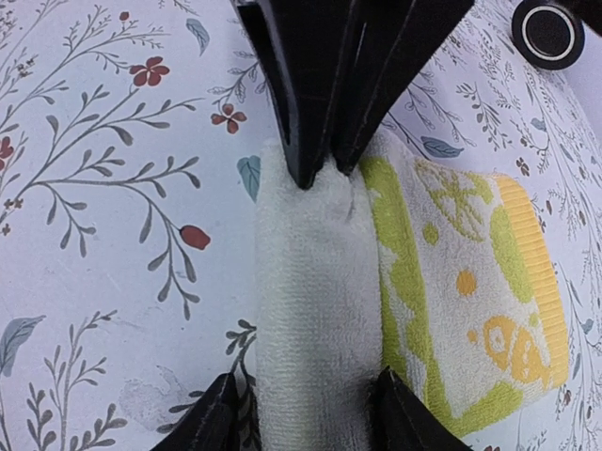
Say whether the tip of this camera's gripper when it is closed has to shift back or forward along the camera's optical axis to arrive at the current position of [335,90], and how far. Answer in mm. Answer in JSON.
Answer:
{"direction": "back", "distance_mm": 18}

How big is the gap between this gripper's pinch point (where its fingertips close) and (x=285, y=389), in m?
0.018

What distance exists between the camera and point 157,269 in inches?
3.97

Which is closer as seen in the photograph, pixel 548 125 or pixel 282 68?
pixel 282 68

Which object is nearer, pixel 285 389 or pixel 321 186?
pixel 285 389

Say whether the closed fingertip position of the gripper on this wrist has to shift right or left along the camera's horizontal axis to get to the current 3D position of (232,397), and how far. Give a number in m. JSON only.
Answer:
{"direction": "left", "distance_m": 0.021}

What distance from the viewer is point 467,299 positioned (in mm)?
123

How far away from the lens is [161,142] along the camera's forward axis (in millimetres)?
116

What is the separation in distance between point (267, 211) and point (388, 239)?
43mm

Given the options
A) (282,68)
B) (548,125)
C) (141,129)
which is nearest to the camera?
(282,68)

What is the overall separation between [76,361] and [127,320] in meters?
0.024

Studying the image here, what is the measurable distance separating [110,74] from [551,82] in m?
0.489

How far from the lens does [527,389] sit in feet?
0.353

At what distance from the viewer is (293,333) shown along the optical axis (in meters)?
0.083

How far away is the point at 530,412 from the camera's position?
133mm

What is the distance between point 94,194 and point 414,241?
4.72 inches

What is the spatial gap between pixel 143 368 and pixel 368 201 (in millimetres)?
97

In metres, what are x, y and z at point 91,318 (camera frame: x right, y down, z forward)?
(-0.070, 0.031, 0.088)

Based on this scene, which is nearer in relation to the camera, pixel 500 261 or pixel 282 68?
pixel 282 68

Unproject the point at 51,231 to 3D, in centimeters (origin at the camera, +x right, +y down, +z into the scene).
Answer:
(-9.0, 0.3, 9.1)

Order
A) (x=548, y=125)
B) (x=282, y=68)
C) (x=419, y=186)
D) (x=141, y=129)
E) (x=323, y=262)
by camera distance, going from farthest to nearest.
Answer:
(x=548, y=125) > (x=419, y=186) > (x=141, y=129) > (x=323, y=262) > (x=282, y=68)

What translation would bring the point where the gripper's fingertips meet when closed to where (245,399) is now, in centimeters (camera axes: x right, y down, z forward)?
(-2.1, 0.7, 0.2)

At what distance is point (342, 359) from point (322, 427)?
0.020 meters

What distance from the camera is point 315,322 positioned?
0.277ft

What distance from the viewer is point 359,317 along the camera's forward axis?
9.0 cm

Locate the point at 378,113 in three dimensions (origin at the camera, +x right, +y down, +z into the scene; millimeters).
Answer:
(22, -32, 86)

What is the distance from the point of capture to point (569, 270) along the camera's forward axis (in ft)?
0.608
